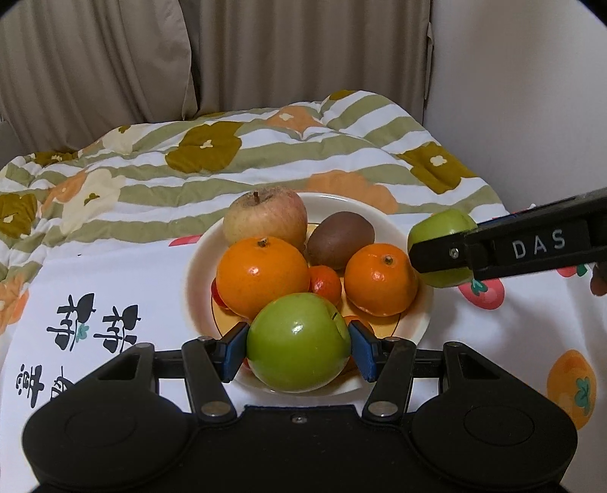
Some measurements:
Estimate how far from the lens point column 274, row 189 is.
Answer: Approximately 0.230 m.
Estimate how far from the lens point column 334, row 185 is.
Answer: Approximately 0.646 m.
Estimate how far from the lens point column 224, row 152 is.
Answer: Approximately 0.740 m.
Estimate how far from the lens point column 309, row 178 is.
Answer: Approximately 0.669 m.
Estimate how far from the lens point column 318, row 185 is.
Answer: Approximately 0.653 m.
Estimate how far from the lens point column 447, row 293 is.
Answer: Approximately 0.237 m.
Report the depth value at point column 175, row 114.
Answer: Approximately 0.957 m.
